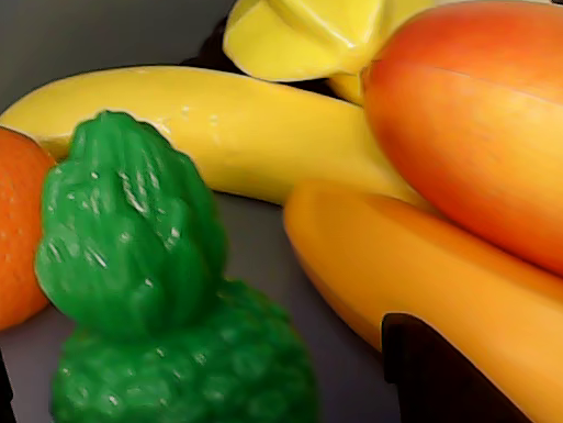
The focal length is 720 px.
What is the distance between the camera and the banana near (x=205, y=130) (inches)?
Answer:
approximately 7.7 inches
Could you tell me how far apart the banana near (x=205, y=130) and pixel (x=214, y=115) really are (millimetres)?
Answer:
approximately 5 millimetres
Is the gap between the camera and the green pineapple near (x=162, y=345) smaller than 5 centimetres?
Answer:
no
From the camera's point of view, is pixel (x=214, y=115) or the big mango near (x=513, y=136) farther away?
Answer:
pixel (x=214, y=115)
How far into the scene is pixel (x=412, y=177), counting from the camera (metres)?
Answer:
approximately 0.149 metres
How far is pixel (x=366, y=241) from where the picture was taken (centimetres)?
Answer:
approximately 15.0 centimetres
